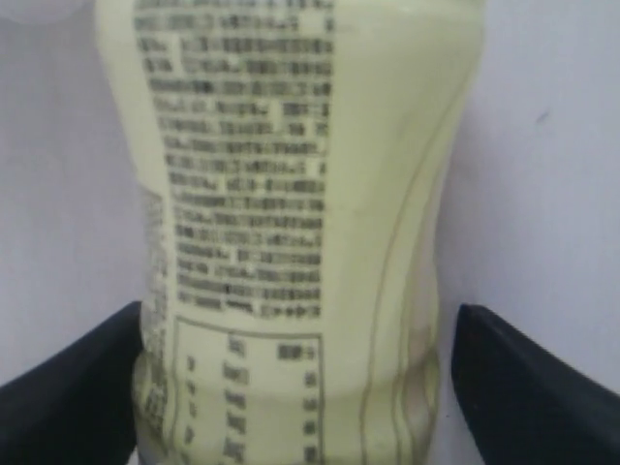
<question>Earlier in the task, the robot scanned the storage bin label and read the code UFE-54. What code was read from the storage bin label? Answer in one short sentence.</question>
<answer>The code on the storage bin label was UFE-54.</answer>
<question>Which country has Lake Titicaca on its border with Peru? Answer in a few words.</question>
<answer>Bolivia, in South America</answer>
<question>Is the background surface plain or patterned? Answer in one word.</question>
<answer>Plain</answer>
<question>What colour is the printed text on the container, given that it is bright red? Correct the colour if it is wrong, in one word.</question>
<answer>Black</answer>
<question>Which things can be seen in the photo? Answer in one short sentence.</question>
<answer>A pale yellow container with printed text, two dark gripper fingers and a pale surface are in view.</answer>
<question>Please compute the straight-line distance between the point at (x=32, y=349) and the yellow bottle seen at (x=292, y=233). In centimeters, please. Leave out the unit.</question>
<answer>13.8</answer>
